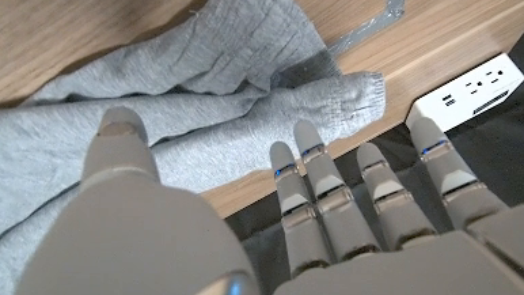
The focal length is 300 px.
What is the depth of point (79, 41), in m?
0.171
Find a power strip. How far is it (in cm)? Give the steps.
Pixel: (481, 89)
Endpoints: (454, 78), (474, 116)
Apparent span = √((474 - 454)² + (116 - 78)²) = 43 px
Physical span ≈ 6.6 cm
Distance = focal length · physical span / apparent span = 300 · 6.6 / 43 = 46.0 cm
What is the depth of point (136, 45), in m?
0.180
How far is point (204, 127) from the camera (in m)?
0.231
